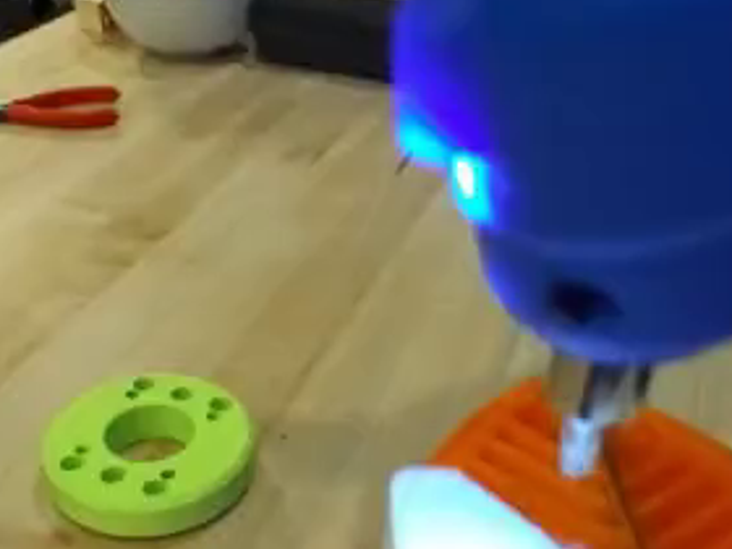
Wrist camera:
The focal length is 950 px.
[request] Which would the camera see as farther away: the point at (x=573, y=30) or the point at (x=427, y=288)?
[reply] The point at (x=427, y=288), I'd say.
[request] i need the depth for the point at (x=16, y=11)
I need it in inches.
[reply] Roughly 98.9 inches from the viewpoint.
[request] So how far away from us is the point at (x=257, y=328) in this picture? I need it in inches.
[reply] Maybe 19.8 inches.
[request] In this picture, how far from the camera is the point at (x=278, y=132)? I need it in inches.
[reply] 29.0 inches or so.
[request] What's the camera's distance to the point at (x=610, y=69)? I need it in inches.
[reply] 2.7 inches, roughly.
